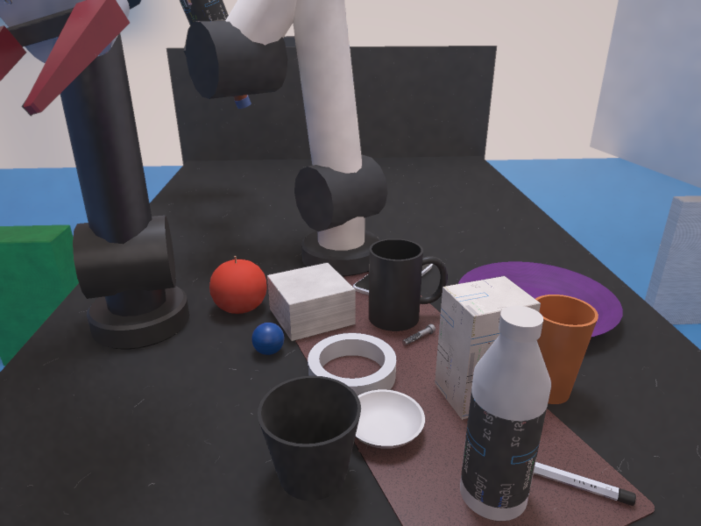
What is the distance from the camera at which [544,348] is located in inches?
21.19

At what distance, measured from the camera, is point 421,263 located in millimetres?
670

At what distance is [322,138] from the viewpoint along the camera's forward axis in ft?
2.563

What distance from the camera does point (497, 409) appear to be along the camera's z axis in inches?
15.31

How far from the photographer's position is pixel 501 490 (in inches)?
16.49

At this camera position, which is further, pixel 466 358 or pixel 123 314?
pixel 123 314

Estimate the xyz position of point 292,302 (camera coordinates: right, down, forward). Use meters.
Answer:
(-0.073, 0.049, 0.653)

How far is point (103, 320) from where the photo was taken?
0.658 meters

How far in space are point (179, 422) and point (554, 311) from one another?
0.420 meters

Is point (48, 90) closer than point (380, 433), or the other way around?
point (48, 90)

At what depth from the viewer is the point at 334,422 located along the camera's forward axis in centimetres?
49.3

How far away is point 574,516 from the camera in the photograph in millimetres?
437

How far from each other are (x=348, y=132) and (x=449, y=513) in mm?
539

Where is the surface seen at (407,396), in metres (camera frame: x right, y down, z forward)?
(0.059, 0.140, 0.546)

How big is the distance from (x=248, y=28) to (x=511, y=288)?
0.503 m

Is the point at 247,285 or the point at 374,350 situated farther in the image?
the point at 247,285

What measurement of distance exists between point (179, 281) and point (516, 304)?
540mm
